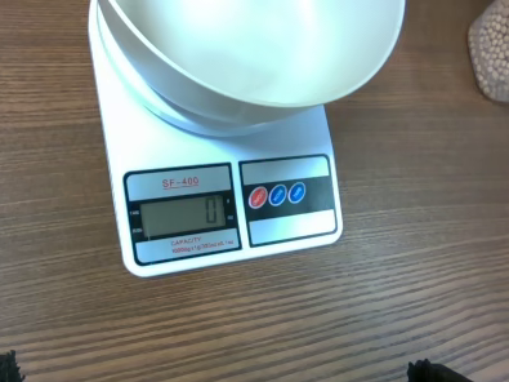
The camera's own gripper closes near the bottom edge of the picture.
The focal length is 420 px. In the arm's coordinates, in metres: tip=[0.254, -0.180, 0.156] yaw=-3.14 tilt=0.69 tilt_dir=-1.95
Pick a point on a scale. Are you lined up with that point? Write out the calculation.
Scale: at (197, 226)
Spot straight below the gripper: (140, 335)
Error right in the image ≈ 0.030 m
Error up in the image ≈ 0.066 m
Image right, in the arm's axes = (cos(yaw), sin(yaw)) = (cos(-3.14), sin(-3.14)) = (-1.000, -0.002)
Image up, in the arm's axes = (-sin(yaw), cos(yaw)) = (0.002, -1.000)
Move = error right × image right + error up × image up = 0.030 × (-1.000, -0.002) + 0.066 × (0.002, -1.000) = (-0.030, -0.066) m
Goal = tip + move = (0.254, -0.180) + (-0.030, -0.066) = (0.224, -0.246) m
Distance to move = √((-0.030)² + (-0.066)²) = 0.072 m
Lined up (within 0.02 m)? 0.072 ≥ 0.02, so no
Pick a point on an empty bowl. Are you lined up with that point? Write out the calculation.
Empty bowl: at (250, 58)
Spot straight below the gripper: (140, 335)
Error right in the image ≈ 0.056 m
Error up in the image ≈ 0.171 m
Image right, in the arm's axes = (cos(yaw), sin(yaw)) = (cos(-3.14), sin(-3.14)) = (-1.000, -0.002)
Image up, in the arm's axes = (-sin(yaw), cos(yaw)) = (0.002, -1.000)
Move = error right × image right + error up × image up = 0.056 × (-1.000, -0.002) + 0.171 × (0.002, -1.000) = (-0.056, -0.171) m
Goal = tip + move = (0.254, -0.180) + (-0.056, -0.171) = (0.198, -0.351) m
Distance to move = √((-0.056)² + (-0.171)²) = 0.180 m
Lined up (within 0.02 m)? 0.180 ≥ 0.02, so no
